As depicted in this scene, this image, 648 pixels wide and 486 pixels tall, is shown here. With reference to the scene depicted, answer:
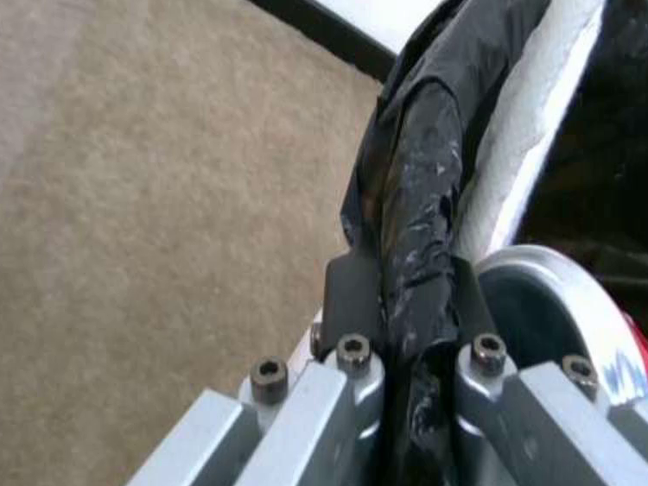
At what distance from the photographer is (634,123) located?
174mm

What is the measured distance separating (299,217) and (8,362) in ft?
1.081

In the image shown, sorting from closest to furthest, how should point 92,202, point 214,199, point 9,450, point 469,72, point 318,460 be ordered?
point 318,460, point 469,72, point 9,450, point 92,202, point 214,199

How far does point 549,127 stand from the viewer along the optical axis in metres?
0.134

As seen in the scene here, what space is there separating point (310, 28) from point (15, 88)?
417mm

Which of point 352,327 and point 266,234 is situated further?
point 266,234

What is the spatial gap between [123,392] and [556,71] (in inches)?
16.09

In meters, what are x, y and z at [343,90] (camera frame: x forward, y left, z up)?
(0.721, -0.035, 0.195)

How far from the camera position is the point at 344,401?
8.7 centimetres

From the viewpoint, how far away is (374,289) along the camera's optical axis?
11.8 centimetres

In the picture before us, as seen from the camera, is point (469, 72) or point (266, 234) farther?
point (266, 234)

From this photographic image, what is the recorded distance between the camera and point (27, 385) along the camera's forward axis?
1.243 feet

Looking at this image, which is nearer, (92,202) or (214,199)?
(92,202)

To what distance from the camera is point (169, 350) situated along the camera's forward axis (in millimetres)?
442

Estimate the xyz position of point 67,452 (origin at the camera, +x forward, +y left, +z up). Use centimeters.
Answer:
(37.3, 21.8, -13.5)

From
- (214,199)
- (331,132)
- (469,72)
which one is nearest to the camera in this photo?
(469,72)

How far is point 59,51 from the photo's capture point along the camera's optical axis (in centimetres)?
50.8

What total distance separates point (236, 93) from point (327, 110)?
0.491ft

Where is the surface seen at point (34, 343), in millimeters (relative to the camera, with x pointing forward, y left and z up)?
(393, 257, -67)

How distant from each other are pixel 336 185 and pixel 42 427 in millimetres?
411

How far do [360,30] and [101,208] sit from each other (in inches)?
18.00

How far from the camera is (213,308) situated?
480 millimetres

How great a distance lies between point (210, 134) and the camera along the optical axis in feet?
1.849
